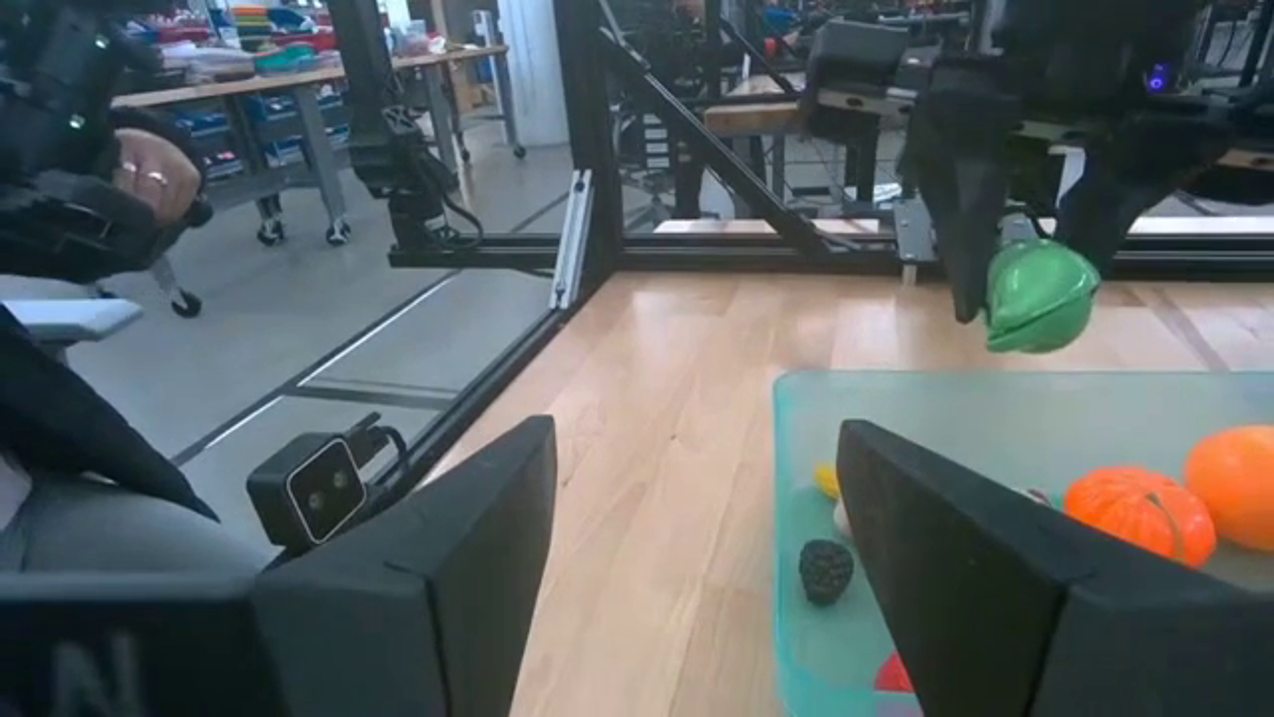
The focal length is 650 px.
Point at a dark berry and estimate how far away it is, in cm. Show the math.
Location: (825, 556)
Opposite edges: (826, 540), (826, 604)
Size in pixels = 604 - 540 = 64 px
Physical size ≈ 2.7 cm
Distance = focal length * physical size / size in pixels = 650 * 2.7 / 64 = 27.4 cm
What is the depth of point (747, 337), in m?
0.53
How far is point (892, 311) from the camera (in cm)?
54.4
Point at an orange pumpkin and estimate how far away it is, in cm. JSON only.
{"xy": [1125, 498], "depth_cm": 27.1}
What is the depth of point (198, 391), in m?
2.46
